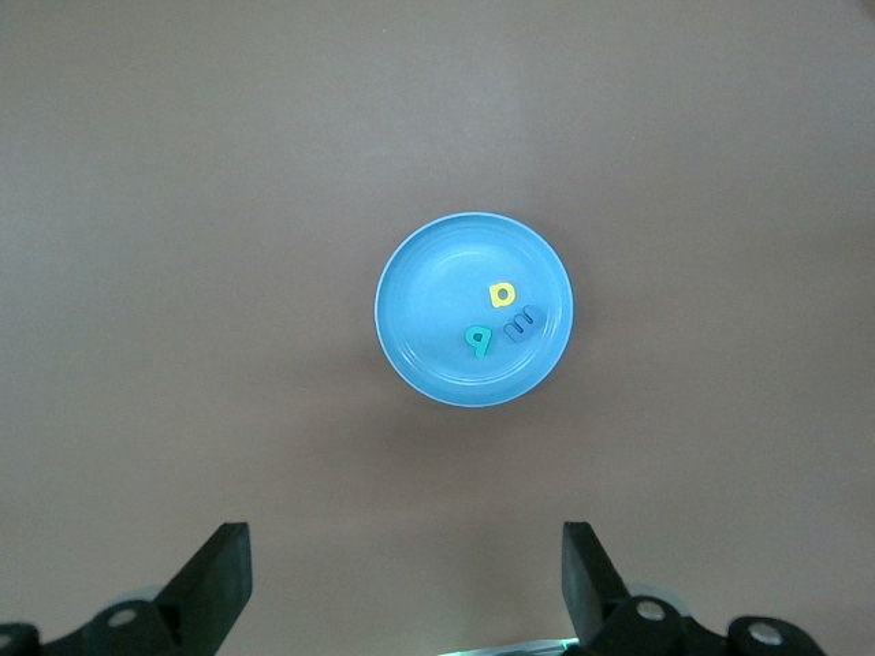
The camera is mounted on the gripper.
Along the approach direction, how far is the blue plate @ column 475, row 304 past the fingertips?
It's 15.1 inches.
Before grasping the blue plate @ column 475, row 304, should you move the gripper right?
yes
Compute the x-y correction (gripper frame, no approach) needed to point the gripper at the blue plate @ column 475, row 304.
Go 1.7 inches right and 2.3 inches up.
